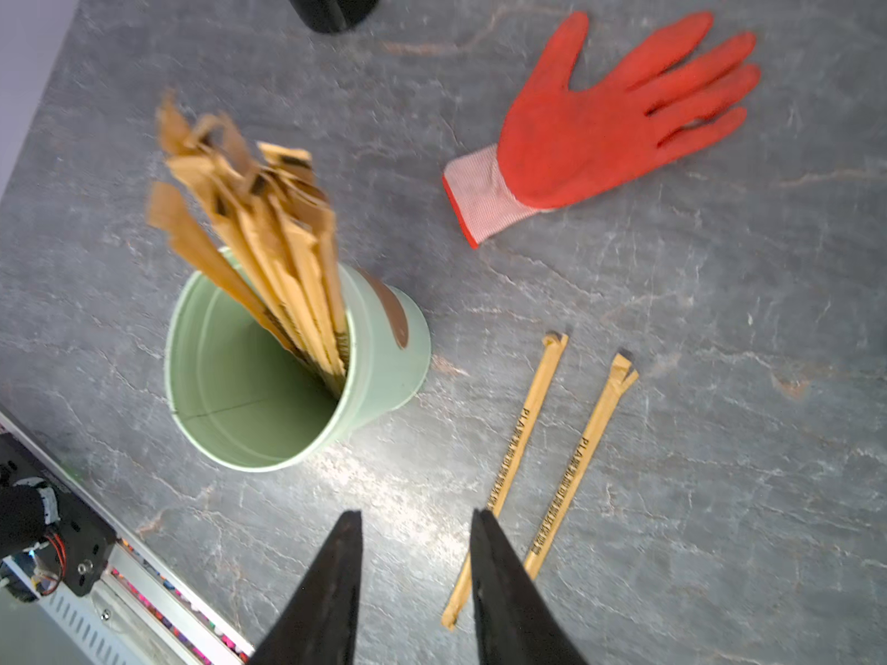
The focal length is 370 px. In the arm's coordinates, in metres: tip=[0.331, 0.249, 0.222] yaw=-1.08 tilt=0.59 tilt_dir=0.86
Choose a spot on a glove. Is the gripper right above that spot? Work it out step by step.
Glove: pixel (581, 142)
Where the gripper would land: (476, 412)
Gap right in the image ≈ 0.082 m
Gap up in the image ≈ 0.193 m
Image right, in the arm's axes = (cos(yaw), sin(yaw)) = (cos(-1.08), sin(-1.08)) = (0.471, -0.882)
Image up, in the arm's axes = (-sin(yaw), cos(yaw)) = (0.882, 0.471)
Move = gap right × image right + gap up × image up = 0.082 × (0.471, -0.882) + 0.193 × (0.882, 0.471) = (0.209, 0.019) m
New position = tip + move = (0.331, 0.249) + (0.209, 0.019) = (0.540, 0.268) m
Distance to move = √(0.209² + 0.019²) = 0.210 m
Lined up (within 0.02 m)? 0.210 ≥ 0.02, so no
